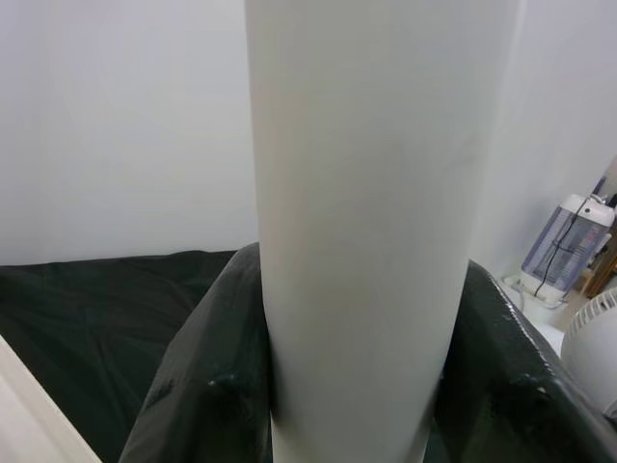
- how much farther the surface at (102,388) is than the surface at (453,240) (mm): 330
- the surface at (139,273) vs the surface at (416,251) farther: surface at (139,273)
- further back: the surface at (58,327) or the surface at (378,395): surface at (58,327)
